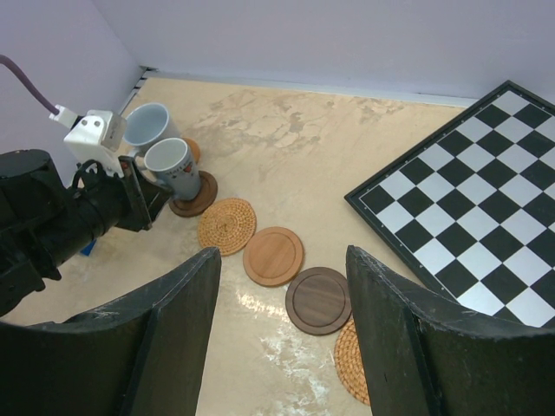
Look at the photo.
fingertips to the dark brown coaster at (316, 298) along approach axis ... 4.6 in.
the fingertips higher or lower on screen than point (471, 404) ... Higher.
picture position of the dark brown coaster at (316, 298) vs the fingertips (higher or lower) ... Lower.
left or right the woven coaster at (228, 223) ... Left.
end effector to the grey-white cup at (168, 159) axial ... 12.7 in.
